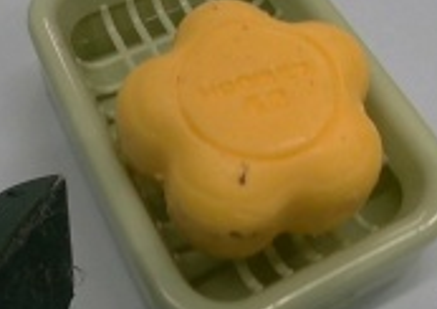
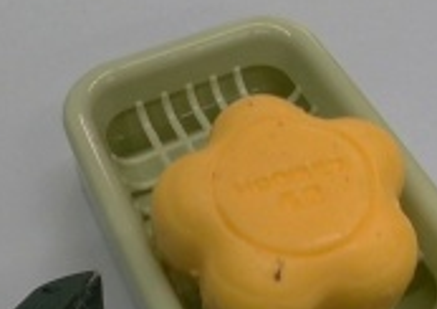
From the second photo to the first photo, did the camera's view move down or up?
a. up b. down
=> b. down
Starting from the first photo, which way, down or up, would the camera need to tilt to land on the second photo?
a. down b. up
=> b. up
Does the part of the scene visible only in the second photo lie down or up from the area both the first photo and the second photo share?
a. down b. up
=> b. up
